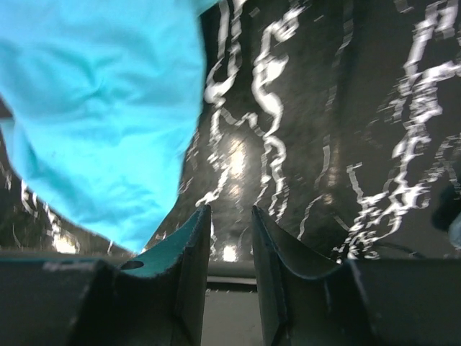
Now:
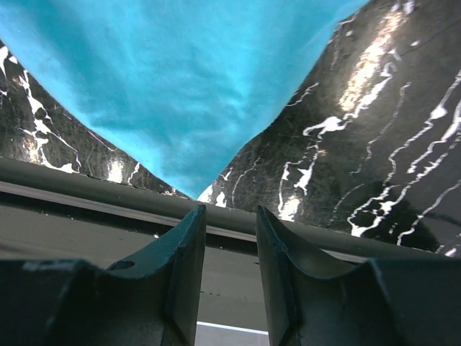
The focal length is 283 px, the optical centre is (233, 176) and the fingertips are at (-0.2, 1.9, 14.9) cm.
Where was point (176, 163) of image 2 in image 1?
[125, 235]
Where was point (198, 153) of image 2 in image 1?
[137, 227]
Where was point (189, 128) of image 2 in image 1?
[128, 215]
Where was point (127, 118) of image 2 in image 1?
[96, 216]
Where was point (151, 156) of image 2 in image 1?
[112, 234]
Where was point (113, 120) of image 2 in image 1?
[89, 218]
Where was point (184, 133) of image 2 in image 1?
[127, 218]
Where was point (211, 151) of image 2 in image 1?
[144, 225]
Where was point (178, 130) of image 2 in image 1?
[123, 217]
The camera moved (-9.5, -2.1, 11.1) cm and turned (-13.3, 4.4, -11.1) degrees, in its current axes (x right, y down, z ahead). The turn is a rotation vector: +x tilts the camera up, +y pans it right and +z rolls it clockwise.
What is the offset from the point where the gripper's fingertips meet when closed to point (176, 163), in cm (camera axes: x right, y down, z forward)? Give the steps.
In image 1: (125, 235)
Lens distortion: small
Corrected for the turn = (125, 235) rotated by (13.3, -4.4, 11.1) degrees = (98, 145)
Shift in x = 98 − 176 = -78 px
Pixels from centre = 98 − 233 = -135 px
Depth = (focal length × move right − pixels from centre × move ahead) / shift = (283 × (-9.5) − (-135) × 11.1) / (-78) = (-2688.5 − (-1498.5)) / (-78) = -1190 / (-78) = 15.3 cm
Right of the camera = (x − centre x) × depth / focal length = (176 − 233) × 15.3 / 283 = -3.1 cm
Down from the camera = (y − centre y) × depth / focal length = (163 − 176) × 15.3 / 283 = -0.7 cm
From the fingertips = (right, down, depth) − fingertips = (-3.1, -0.7, 15.3) − (-0.2, 1.9, 14.9) = (-2.9, -2.6, 0.4) cm
Between the fingers? no
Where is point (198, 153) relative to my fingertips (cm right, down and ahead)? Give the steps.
In image 1: (137, 227)
Lens distortion: small
Corrected for the turn = (137, 227) rotated by (13.3, -4.4, 11.1) degrees = (111, 140)
Shift in x = 111 − 198 = -87 px
Pixels from centre = 111 − 233 = -122 px
Depth = (focal length × move right − pixels from centre × move ahead) / shift = (283 × (-9.5) − (-122) × 11.1) / (-87) = (-2688.5 − (-1354.2)) / (-87) = -1334.3 / (-87) = 15.3 cm
Right of the camera = (x − centre x) × depth / focal length = (198 − 233) × 15.3 / 283 = -1.9 cm
Down from the camera = (y − centre y) × depth / focal length = (153 − 176) × 15.3 / 283 = -1.2 cm
From the fingertips = (right, down, depth) − fingertips = (-1.9, -1.2, 15.3) − (-0.2, 1.9, 14.9) = (-1.7, -3.1, 0.4) cm
Between the fingers? no
